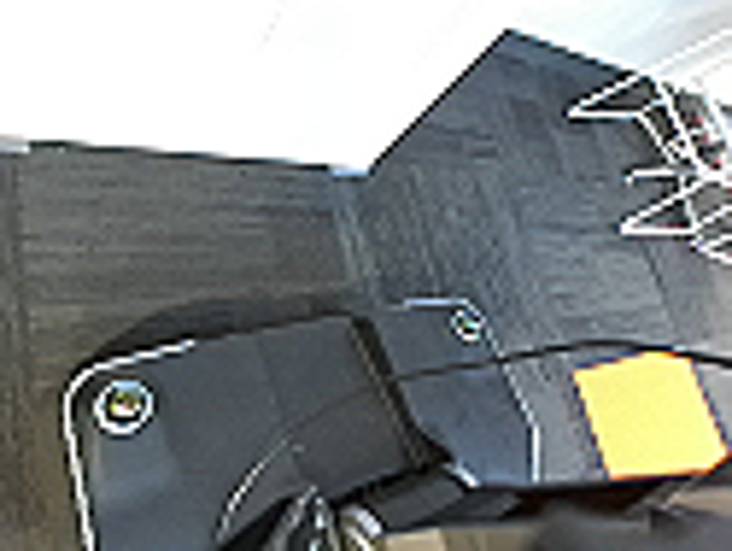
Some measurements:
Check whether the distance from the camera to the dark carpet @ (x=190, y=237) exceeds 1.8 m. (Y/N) N
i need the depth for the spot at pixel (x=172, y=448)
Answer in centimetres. roughly 57.3 cm
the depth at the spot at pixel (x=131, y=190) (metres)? roughly 0.954 m
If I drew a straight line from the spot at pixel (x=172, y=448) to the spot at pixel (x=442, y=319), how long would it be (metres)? roughly 0.469 m
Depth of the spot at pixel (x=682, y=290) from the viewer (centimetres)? roughly 195.9 cm
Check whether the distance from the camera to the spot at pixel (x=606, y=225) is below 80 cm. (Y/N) N
